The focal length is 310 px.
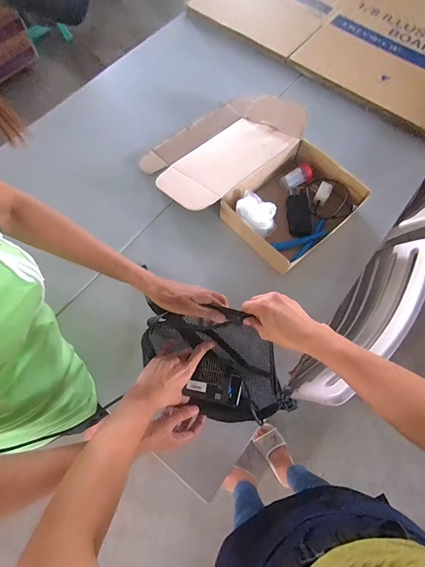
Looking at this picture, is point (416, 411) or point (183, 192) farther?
point (183, 192)

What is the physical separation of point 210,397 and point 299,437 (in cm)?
107.8

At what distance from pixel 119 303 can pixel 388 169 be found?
878 millimetres

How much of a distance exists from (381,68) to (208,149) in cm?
58.3

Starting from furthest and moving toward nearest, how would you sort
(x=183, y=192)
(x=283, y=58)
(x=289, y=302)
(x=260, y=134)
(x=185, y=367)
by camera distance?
(x=283, y=58) → (x=260, y=134) → (x=183, y=192) → (x=185, y=367) → (x=289, y=302)

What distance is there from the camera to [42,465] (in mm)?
357

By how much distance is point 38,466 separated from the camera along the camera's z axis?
0.354 m

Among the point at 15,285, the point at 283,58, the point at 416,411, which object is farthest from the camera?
the point at 283,58

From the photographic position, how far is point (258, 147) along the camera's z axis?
0.796 metres

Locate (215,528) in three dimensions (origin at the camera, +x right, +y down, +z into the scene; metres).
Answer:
(0.010, 0.932, 1.200)

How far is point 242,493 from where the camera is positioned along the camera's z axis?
41.49 inches

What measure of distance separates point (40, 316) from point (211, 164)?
21.33 inches

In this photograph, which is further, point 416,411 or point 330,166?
point 330,166

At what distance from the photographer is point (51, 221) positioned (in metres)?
0.448

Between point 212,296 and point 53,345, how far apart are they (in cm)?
25.5

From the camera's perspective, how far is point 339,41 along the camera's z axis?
3.282 ft

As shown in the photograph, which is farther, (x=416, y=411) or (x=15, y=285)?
(x=416, y=411)

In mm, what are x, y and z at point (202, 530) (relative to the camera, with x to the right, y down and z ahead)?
(-38, 938, 1196)

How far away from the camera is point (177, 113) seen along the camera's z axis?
0.892 metres

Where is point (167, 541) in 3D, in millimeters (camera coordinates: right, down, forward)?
(-169, 962, 1175)

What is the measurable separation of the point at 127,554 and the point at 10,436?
104.3cm

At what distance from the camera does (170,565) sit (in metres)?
1.141

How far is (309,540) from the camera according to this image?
1.212 ft
